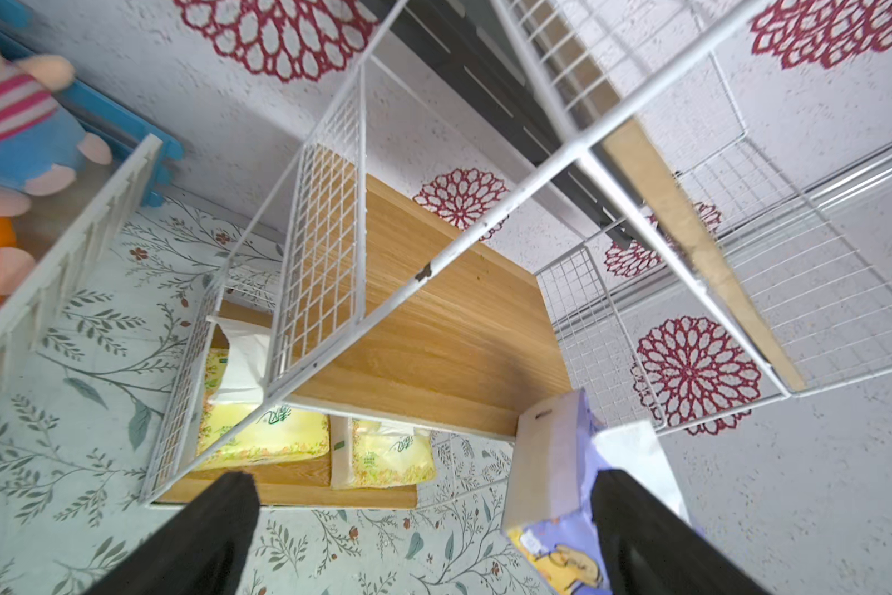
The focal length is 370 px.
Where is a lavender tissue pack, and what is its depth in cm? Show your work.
Location: (566, 447)
Edge pixels: (531, 563), (641, 421)
Apparent size = √((641 - 531)² + (563 - 421)²) = 180 px
Physical size ≈ 9.8 cm
Depth = focal length · physical size / apparent size = 370 · 9.8 / 180 = 20.1 cm
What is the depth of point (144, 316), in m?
0.377
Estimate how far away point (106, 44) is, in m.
0.364
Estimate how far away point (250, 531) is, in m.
0.090
